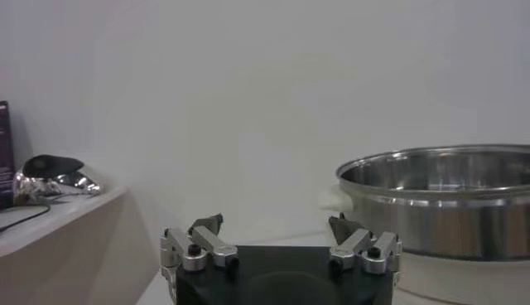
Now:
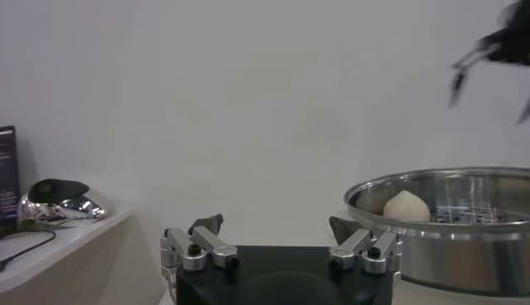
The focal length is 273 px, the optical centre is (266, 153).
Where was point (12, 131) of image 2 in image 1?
[5, 106]
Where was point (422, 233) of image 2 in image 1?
[412, 201]
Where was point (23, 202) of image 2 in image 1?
[18, 178]
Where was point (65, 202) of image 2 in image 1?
[60, 178]
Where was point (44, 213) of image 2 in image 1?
[39, 188]
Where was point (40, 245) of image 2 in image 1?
[35, 217]
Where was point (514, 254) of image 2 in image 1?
[500, 220]
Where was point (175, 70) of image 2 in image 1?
[171, 47]
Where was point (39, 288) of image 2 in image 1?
[36, 262]
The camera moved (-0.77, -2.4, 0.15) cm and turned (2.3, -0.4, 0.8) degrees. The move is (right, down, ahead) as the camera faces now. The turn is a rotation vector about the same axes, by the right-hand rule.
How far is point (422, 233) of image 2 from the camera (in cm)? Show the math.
Match in image 1: (412, 201)
Lens distortion: small
With the camera's turn undone = (412, 201) rotated by (-2.3, 0.4, -0.8) degrees = (416, 211)
Parallax in y = 211 - 233 = -22 px
Pixels from centre = 211 - 153 = 58 px
Depth = (focal length * move down - pixels from centre * move ahead) / parallax = (273 * (-2.4) - 58 * 0.15) / (-22) = (-655.2 - 8.7) / (-22) = -663.9 / (-22) = 30.2 cm
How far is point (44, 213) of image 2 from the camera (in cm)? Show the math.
Match in image 1: (39, 188)
Lens distortion: small
With the camera's turn undone = (39, 188) rotated by (-2.3, 0.4, -0.8) degrees = (41, 202)
Parallax in y = 202 - 213 = -11 px
Pixels from centre = 202 - 153 = 49 px
Depth = (focal length * move down - pixels from centre * move ahead) / parallax = (273 * (-2.4) - 49 * 0.15) / (-11) = (-655.2 - 7.35) / (-11) = -662.55 / (-11) = 60.2 cm
